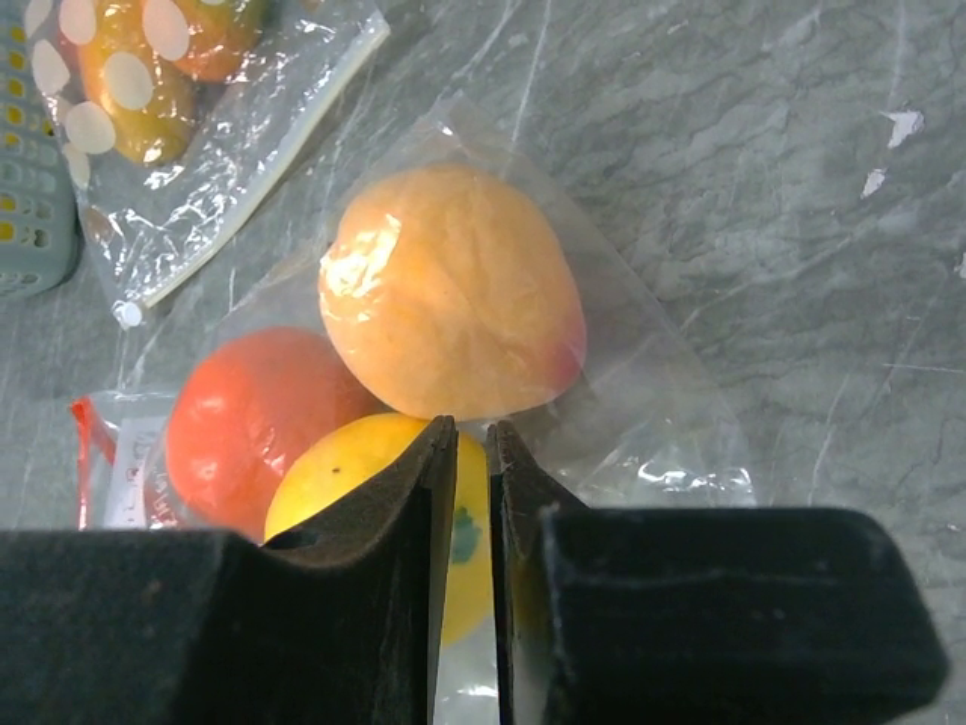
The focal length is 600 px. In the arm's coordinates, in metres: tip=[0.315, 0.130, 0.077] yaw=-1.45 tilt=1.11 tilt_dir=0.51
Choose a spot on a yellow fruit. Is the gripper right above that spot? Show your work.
Yellow fruit: at (364, 446)
Spot straight below the gripper: (603, 423)
Offset right in the picture ~ -0.049 m
Offset up in the picture ~ -0.007 m
Picture right, in the arm's axes = (cos(yaw), sin(yaw)) = (cos(-1.45), sin(-1.45)) = (0.121, -0.993)
Picture up, in the arm's axes = (-sin(yaw), cos(yaw)) = (0.993, 0.121)
Move = offset right * picture right + offset up * picture up = -0.049 * (0.121, -0.993) + (-0.007) * (0.993, 0.121) = (-0.013, 0.048) m
Target = tip + move = (0.315, 0.130) + (-0.013, 0.048) = (0.302, 0.178) m
Length of the move = sqrt((-0.013)**2 + 0.048**2) = 0.050 m
Lined up (within 0.02 m)? 0.050 >= 0.02, so no
